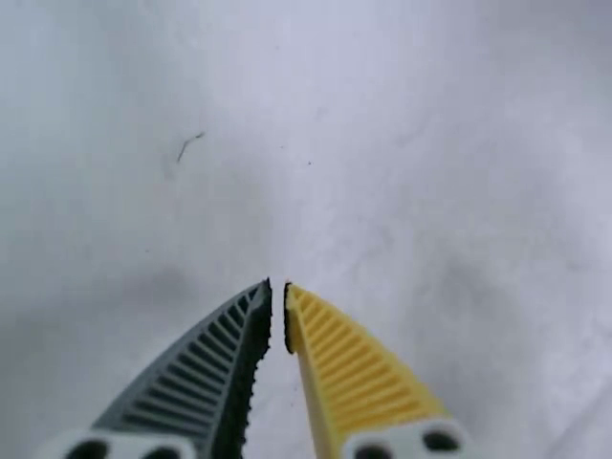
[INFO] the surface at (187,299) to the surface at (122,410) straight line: 3 inches
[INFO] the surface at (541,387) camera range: 7 inches
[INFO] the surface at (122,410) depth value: 3 inches
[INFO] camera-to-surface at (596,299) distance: 7 inches
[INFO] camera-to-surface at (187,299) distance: 6 inches
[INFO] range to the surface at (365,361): 4 inches
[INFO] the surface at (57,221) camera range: 6 inches
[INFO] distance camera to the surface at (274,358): 6 inches
